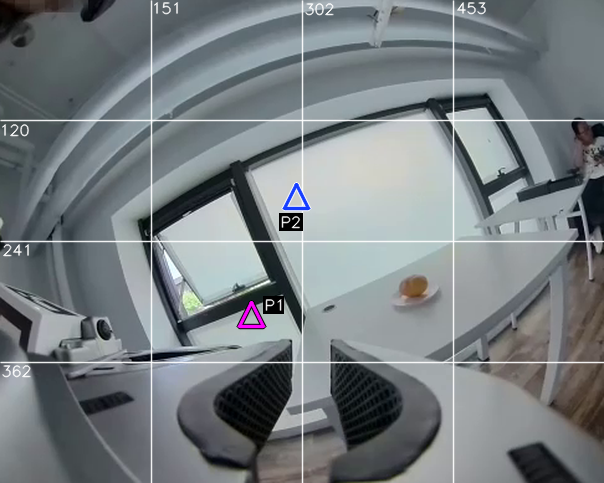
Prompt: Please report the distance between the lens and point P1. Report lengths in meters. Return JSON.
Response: {"estimate_m": 1.22}

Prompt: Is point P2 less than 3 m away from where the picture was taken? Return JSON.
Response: {"estimate": true}

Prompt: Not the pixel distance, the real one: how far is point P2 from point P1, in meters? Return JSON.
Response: {"estimate_m": 0.87}

